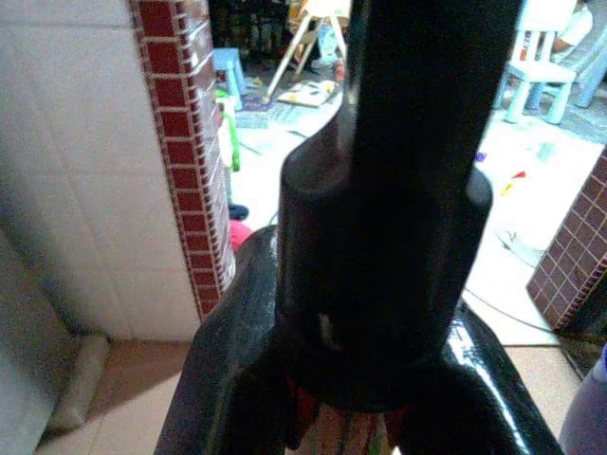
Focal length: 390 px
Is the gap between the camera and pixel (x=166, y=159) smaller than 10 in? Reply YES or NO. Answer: NO
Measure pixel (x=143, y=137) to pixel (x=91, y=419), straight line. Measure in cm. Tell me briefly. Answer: The Euclidean distance from pixel (x=143, y=137) to pixel (x=91, y=419) measures 63.4 cm.
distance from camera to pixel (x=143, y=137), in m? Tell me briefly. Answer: Pixel (x=143, y=137) appears at a camera distance of 0.650 m.
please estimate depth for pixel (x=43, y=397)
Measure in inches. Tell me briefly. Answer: Measured from the camera, pixel (x=43, y=397) is 29.3 in away.
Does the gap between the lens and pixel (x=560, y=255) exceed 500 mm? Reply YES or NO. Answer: YES
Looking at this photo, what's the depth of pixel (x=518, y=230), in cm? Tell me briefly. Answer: In this image, the depth of pixel (x=518, y=230) is roughly 129.9 cm.
